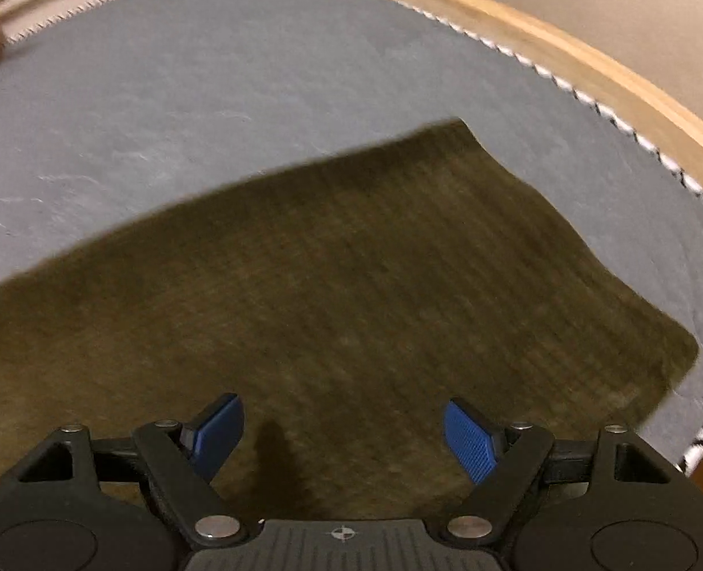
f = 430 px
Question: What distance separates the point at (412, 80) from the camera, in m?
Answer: Approximately 0.424m.

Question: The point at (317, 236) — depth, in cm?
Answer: About 24.1cm.

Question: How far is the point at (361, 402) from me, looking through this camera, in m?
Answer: 0.182m from the camera.

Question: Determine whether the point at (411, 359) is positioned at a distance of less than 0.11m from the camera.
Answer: No.

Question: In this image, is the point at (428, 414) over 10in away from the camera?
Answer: No.

